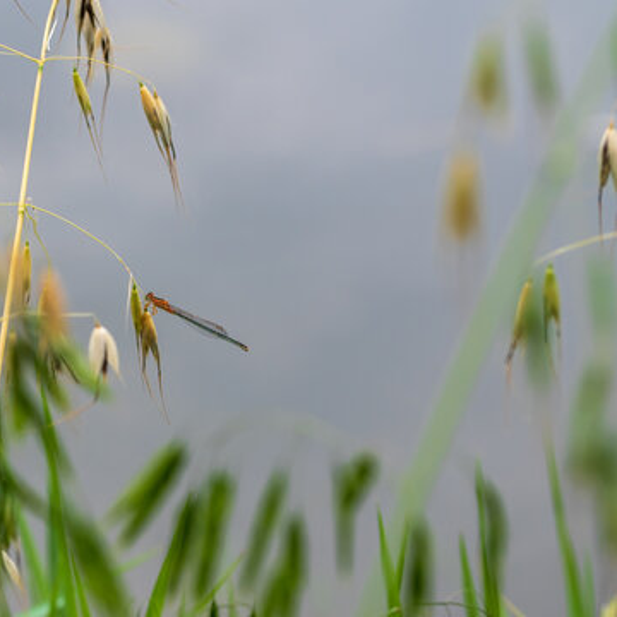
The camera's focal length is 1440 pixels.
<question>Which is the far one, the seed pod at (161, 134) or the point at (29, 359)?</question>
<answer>the seed pod at (161, 134)</answer>
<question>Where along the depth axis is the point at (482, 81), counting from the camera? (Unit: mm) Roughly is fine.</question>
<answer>263 millimeters</answer>
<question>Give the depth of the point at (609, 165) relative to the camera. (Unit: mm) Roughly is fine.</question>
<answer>345 millimeters</answer>
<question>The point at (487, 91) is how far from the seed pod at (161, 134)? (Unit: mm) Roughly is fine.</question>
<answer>165 millimeters</answer>
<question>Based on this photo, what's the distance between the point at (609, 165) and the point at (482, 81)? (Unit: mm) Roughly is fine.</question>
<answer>96 millimeters</answer>
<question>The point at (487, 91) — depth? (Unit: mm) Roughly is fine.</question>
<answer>263 millimeters</answer>
